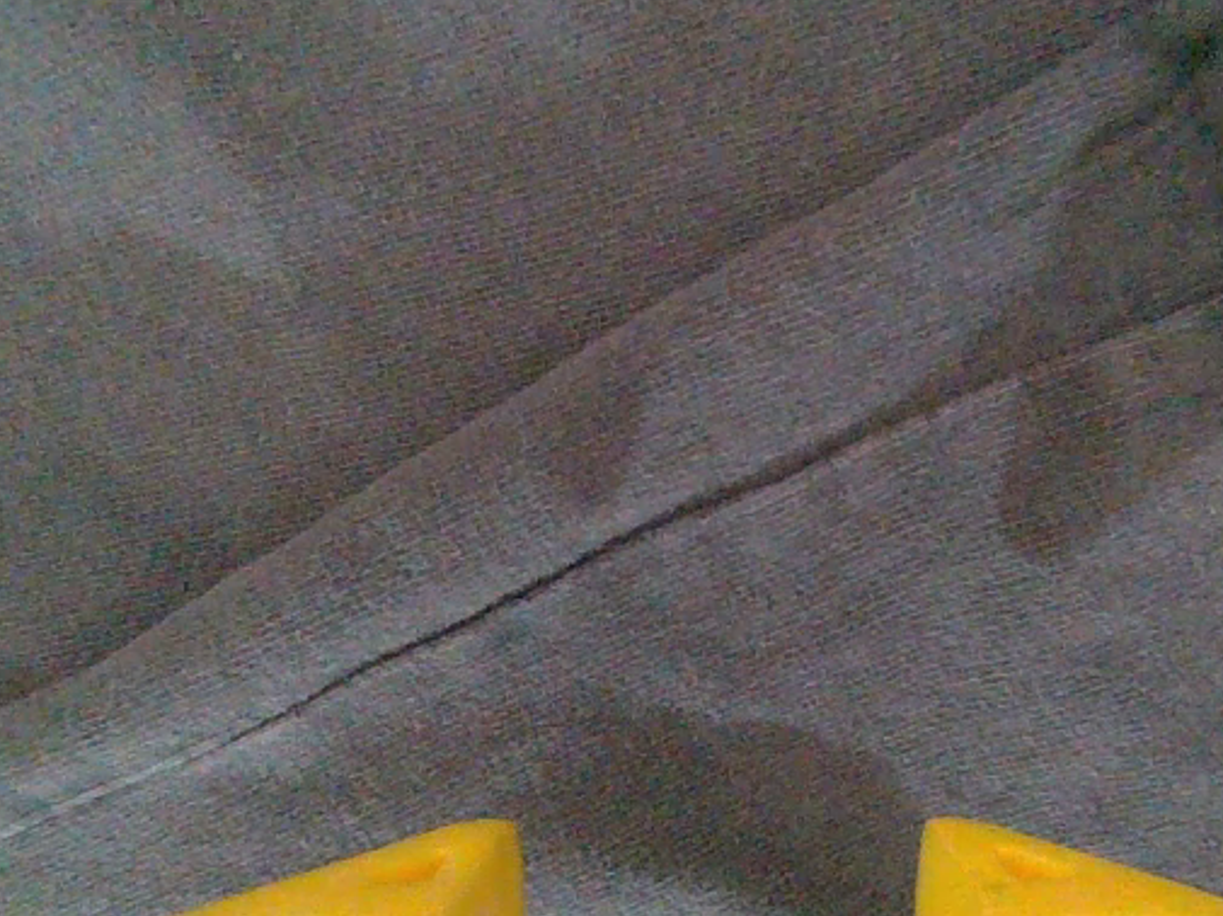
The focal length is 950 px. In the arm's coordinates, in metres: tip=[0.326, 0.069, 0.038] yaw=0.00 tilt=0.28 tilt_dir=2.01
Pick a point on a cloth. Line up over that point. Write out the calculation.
Cloth: pixel (909, 367)
Where the gripper would land: (743, 752)
Gap right in the image ≈ 0.019 m
Gap up in the image ≈ 0.047 m
Image right, in the arm's axes = (cos(yaw), sin(yaw)) = (cos(0.00), sin(0.00)) = (1.000, 0.000)
Image up, in the arm's axes = (-sin(yaw), cos(yaw)) = (0.000, 1.000)
Move = gap right × image right + gap up × image up = 0.019 × (1.000, 0.000) + 0.047 × (0.000, 1.000) = (0.019, 0.047) m
Target = tip + move = (0.326, 0.069) + (0.019, 0.047) = (0.345, 0.116) m
Distance to move = √(0.019² + 0.047²) = 0.051 m
Lined up already (within 0.02 m)? 0.051 ≥ 0.02, so no
